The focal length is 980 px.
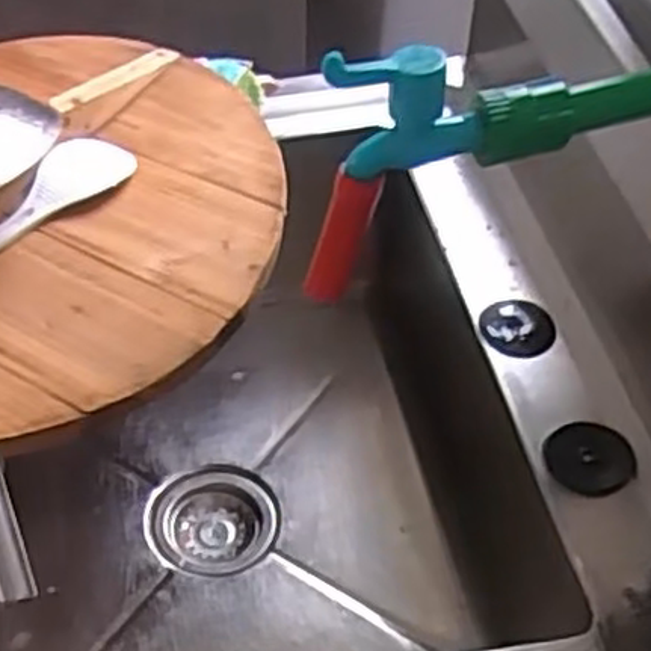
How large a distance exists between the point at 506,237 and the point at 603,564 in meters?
0.293

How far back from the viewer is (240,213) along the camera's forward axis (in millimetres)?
726

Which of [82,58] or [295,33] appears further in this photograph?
[295,33]

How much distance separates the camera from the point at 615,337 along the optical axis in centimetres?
72.5

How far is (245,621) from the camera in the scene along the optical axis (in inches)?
29.72

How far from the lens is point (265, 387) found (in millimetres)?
933

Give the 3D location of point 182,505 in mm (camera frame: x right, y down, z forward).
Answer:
(-127, 159, 846)

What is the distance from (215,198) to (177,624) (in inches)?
13.17

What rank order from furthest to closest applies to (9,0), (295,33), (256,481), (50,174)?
(295,33) > (9,0) > (256,481) > (50,174)

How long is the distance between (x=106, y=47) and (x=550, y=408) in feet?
1.631

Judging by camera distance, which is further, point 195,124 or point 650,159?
point 195,124

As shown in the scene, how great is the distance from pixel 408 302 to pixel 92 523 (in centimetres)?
39.0

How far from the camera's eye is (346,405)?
3.011 feet

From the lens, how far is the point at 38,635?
0.731 metres

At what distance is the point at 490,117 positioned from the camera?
0.554 meters

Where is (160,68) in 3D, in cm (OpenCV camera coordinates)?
(-13.8, -20.9, 83.0)

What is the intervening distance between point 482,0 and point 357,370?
0.345 meters

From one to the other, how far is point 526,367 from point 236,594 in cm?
28.8

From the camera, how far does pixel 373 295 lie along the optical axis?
1021 millimetres

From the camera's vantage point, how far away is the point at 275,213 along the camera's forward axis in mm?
719

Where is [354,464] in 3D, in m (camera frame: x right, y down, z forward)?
(0.024, 0.124, 0.866)

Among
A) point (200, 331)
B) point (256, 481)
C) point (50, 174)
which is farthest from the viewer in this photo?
point (256, 481)

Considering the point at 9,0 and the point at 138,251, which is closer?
the point at 138,251
